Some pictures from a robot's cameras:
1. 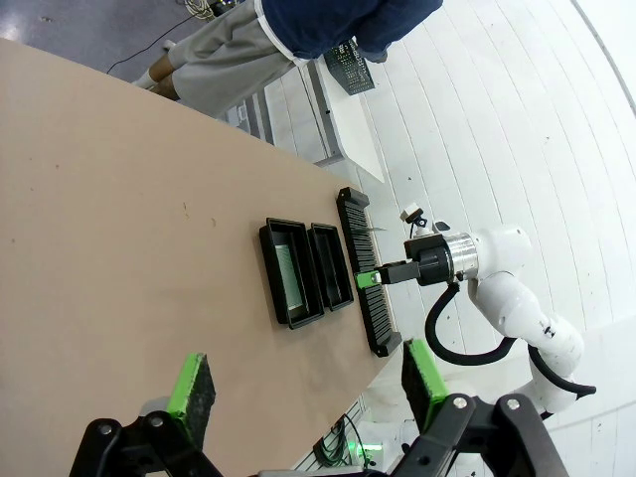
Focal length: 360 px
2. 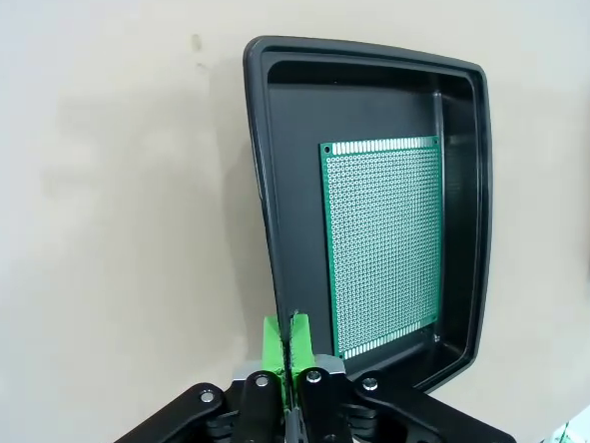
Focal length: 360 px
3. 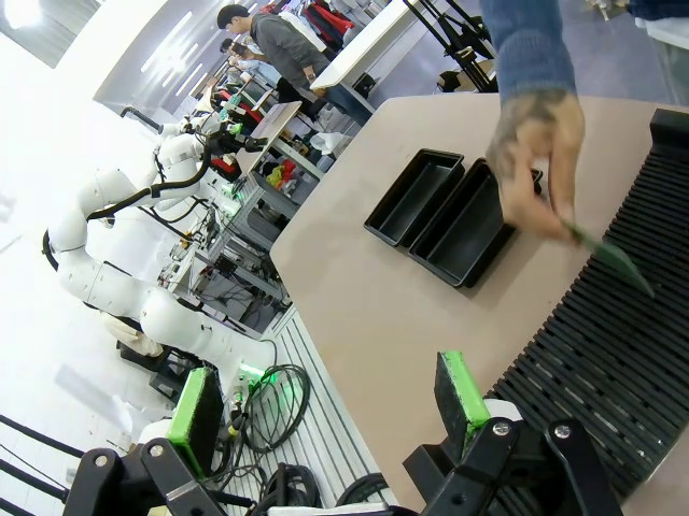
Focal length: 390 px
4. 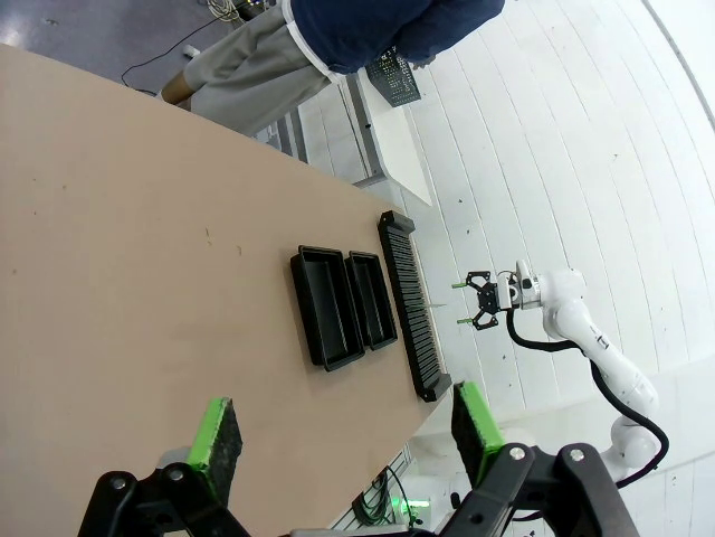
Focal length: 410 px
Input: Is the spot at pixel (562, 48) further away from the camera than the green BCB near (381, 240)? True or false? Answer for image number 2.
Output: true
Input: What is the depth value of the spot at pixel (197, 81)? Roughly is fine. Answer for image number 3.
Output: The spot at pixel (197, 81) lies at roughly 224 inches from the camera.
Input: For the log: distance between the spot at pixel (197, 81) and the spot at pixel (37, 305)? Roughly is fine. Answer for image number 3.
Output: The distance from the spot at pixel (197, 81) to the spot at pixel (37, 305) is 182 inches.
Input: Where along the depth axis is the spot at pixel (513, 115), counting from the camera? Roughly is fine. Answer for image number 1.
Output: The photo places the spot at pixel (513, 115) at a depth of 71 inches.
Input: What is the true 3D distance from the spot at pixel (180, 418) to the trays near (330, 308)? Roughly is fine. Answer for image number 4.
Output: From the spot at pixel (180, 418) to the trays near (330, 308) it is 14 inches.
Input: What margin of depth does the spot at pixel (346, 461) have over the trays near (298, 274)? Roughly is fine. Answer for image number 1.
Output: The depth of the spot at pixel (346, 461) exceeds that of the trays near (298, 274) by 9 inches.
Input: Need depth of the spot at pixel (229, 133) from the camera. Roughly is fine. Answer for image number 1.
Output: Looking through the camera, the spot at pixel (229, 133) is about 23 inches away.
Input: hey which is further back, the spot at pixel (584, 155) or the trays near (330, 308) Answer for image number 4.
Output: From the camera's viewpoint, the farther of the spot at pixel (584, 155) and the trays near (330, 308) is the spot at pixel (584, 155).
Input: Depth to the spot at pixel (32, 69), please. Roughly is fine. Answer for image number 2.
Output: The spot at pixel (32, 69) has a depth from the camera of 5 inches.
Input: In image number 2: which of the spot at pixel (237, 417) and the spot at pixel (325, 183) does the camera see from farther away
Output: Between the spot at pixel (237, 417) and the spot at pixel (325, 183), the object deeper in the scene is the spot at pixel (325, 183).
